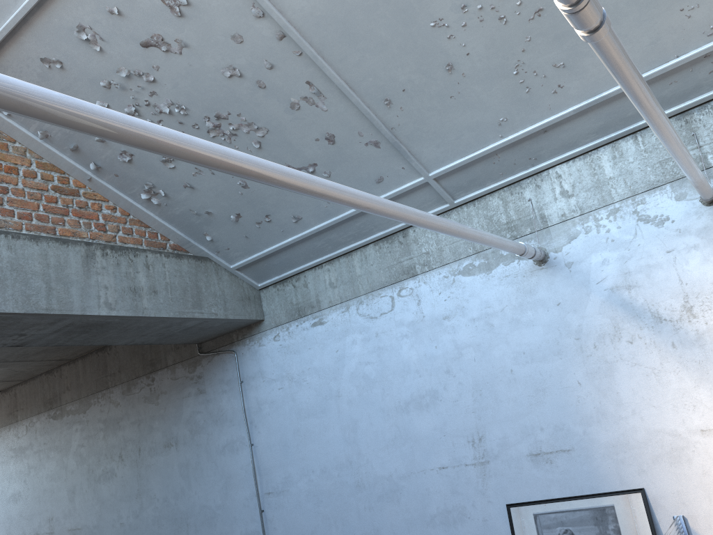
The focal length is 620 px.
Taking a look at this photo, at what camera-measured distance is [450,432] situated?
214 inches

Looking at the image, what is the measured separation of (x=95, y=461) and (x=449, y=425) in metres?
5.51

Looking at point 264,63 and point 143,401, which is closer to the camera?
point 264,63

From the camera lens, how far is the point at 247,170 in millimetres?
2365

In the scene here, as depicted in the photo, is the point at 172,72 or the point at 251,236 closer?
the point at 172,72

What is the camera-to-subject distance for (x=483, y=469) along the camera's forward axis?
5.23 meters

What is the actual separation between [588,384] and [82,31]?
4563 millimetres

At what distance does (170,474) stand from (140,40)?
17.3 ft

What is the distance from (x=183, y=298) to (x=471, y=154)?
306 cm

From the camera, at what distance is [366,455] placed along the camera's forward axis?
19.5 feet

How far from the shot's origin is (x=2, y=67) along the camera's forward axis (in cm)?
467

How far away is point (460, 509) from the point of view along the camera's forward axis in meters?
5.32

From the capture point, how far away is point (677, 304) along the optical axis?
177 inches

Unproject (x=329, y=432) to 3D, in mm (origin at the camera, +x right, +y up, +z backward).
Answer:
(-270, -1657, -6215)

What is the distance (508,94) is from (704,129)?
1429 mm

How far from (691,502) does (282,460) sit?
3861 millimetres

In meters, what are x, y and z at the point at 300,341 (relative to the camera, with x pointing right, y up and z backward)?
(-0.59, -0.79, -6.54)

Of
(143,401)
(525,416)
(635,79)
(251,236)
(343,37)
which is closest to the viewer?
(635,79)

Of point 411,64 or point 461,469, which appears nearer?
point 411,64

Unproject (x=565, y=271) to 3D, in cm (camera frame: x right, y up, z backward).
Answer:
(168, -3, -498)

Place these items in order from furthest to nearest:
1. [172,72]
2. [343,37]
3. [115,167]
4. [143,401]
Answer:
[143,401] → [115,167] → [172,72] → [343,37]

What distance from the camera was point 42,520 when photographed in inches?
360

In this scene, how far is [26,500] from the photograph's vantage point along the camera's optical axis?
31.0 ft
